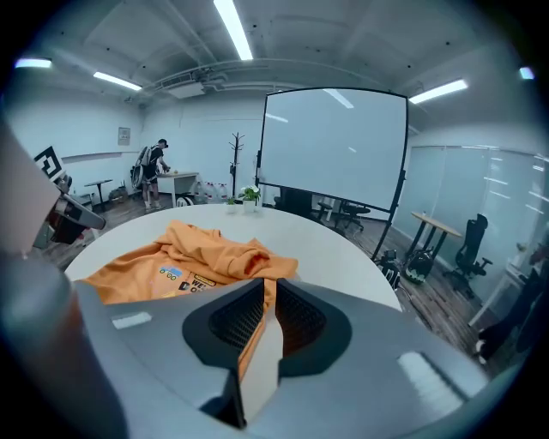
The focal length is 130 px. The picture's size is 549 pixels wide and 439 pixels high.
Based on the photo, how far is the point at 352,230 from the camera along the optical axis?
249.3cm

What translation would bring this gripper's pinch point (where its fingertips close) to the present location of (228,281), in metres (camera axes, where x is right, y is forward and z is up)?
(-0.078, 0.127, -0.078)

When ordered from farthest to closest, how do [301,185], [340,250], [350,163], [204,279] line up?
[301,185] > [350,163] > [340,250] > [204,279]

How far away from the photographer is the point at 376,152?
28.27 inches

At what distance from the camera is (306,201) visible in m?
1.641

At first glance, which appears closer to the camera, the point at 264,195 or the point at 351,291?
the point at 351,291

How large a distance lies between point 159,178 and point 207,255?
469.4 cm

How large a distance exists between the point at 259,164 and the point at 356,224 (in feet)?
8.520

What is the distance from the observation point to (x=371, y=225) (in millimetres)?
2891

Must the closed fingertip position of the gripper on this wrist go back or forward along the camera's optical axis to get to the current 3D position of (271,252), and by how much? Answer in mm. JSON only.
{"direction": "forward", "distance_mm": 251}

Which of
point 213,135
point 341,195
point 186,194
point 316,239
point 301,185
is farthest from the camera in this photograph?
point 186,194

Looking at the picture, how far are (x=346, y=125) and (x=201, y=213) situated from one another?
3.675 feet

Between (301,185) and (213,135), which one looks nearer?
(301,185)

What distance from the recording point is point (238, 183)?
3.071m

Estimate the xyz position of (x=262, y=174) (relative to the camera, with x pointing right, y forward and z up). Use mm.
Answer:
(-87, 1232, 401)

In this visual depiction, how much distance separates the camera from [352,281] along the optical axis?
0.286 metres

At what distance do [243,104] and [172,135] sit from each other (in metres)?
2.167

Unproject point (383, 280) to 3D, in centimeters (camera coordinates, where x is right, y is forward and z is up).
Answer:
(32.0, 28.0, -18.7)

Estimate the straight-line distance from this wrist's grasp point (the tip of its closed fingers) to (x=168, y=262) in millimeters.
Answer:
301

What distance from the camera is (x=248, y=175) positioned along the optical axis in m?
2.982

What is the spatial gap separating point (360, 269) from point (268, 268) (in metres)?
0.286

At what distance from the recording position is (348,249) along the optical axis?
1.416ft

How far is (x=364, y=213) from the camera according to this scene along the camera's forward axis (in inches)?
95.77

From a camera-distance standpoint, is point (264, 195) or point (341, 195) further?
point (264, 195)

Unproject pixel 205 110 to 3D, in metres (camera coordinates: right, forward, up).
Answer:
(-1.703, 2.573, 2.710)

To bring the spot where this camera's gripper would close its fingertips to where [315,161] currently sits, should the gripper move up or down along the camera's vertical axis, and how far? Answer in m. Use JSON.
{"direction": "up", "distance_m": 0.482}

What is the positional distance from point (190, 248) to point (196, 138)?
12.220 ft
